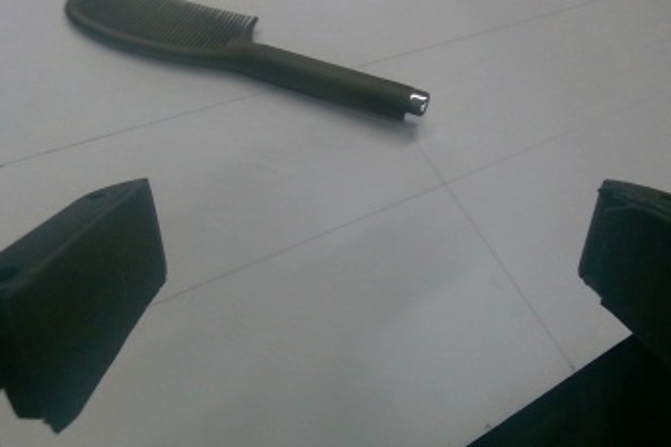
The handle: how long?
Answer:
Around 10.9 centimeters
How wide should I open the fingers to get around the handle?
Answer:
Around 1.8 centimeters
